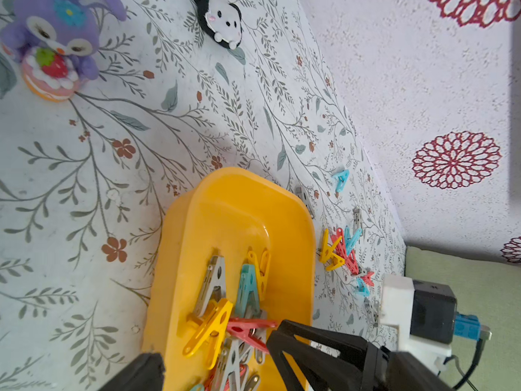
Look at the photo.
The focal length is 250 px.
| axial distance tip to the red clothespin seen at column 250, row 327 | 124 mm |
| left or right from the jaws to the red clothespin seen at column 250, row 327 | Left |
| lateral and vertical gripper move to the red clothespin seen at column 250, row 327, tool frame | Left: 31 mm; down: 119 mm |
